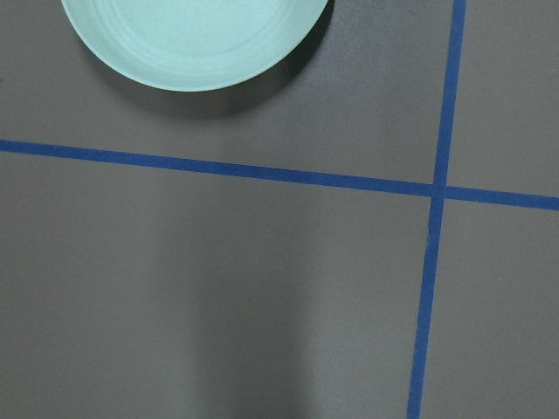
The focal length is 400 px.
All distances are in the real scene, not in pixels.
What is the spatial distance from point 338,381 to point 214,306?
0.120 m

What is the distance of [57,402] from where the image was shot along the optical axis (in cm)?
35.1

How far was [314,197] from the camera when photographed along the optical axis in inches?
13.16

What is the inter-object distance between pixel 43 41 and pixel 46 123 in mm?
73

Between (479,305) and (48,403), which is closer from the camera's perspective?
(479,305)

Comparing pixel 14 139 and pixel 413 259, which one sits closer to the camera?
pixel 413 259

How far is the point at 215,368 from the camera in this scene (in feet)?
1.115

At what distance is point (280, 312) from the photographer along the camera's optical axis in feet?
1.102

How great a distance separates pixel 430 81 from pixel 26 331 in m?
0.406

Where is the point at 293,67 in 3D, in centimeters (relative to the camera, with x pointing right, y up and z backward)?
(1.1, 11.7, -33.6)

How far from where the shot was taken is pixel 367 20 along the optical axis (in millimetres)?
331

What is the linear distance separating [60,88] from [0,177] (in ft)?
0.315

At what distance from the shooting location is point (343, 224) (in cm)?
33.2

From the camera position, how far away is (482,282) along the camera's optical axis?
32.3 cm

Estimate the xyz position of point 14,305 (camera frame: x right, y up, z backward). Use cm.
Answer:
(-23.4, -8.7, -35.5)

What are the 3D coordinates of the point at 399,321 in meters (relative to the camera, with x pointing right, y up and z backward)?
(0.098, -0.093, -0.328)

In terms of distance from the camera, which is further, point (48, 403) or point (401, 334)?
point (48, 403)

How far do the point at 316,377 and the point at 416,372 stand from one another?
8.1cm

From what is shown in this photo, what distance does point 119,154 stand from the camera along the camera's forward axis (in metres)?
0.348

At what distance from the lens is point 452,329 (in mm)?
324

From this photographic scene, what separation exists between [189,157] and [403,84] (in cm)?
18.7
